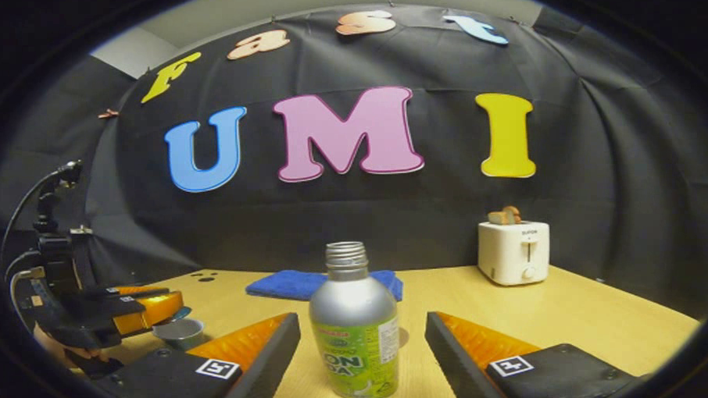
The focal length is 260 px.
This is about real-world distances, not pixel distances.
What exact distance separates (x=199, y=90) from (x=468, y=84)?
83.8 centimetres

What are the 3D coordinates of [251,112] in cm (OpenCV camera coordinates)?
(-29.1, -30.0, 66.9)

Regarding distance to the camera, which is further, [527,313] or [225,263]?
[225,263]

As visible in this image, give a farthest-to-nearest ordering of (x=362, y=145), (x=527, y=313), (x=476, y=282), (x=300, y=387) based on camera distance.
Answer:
(x=362, y=145) > (x=476, y=282) > (x=527, y=313) > (x=300, y=387)

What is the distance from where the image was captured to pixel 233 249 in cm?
70.6

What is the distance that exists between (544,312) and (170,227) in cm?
105.7

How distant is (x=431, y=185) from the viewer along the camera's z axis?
0.631 m

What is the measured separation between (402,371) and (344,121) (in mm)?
619

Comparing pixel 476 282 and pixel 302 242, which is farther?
pixel 302 242

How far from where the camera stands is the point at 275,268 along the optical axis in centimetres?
69.4

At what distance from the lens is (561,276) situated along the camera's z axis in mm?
438

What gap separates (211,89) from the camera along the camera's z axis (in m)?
0.686

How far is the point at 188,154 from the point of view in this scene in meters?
0.696

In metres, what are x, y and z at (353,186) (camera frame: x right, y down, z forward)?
(0.000, -0.038, 0.652)

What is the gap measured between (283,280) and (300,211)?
0.213 m

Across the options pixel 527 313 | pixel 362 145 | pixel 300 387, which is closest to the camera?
pixel 300 387

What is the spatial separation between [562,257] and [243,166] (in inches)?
39.47

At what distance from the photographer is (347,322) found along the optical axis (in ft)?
0.473

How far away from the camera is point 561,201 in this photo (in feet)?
1.908

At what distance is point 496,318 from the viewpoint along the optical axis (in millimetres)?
308

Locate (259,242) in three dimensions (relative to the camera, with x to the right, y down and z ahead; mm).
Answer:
(-273, 133, 693)

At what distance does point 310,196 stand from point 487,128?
51.8cm

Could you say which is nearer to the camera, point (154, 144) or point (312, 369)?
point (312, 369)
